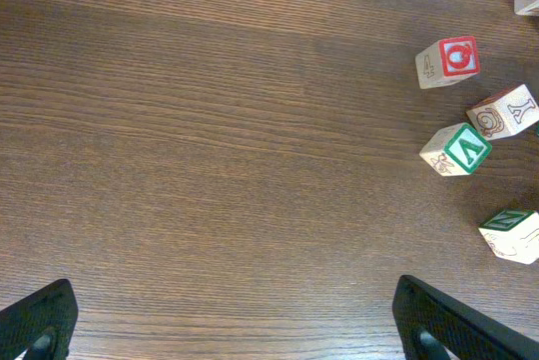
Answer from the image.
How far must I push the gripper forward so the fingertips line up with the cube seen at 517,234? roughly 13.4 cm
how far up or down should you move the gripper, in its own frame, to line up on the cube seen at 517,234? 7.4 cm down
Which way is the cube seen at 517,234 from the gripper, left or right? right
